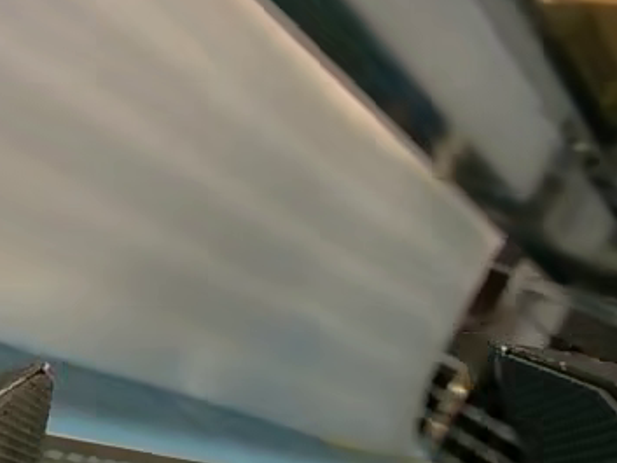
distance camera to the spot at pixel (247, 255) = 80.8 cm
depth of the spot at pixel (219, 25) = 67.9 cm
3D distance between the spot at pixel (219, 25) and the spot at pixel (610, 180) = 53.1 cm
direct distance the spot at pixel (229, 275)–the spot at pixel (256, 39) = 26.2 cm
range to the spot at pixel (610, 180) = 91.2 cm
est. distance the spot at pixel (247, 255) to the spot at pixel (457, 217) = 46.5 cm
camera-to-spot at pixel (457, 217) distance = 115.4 cm
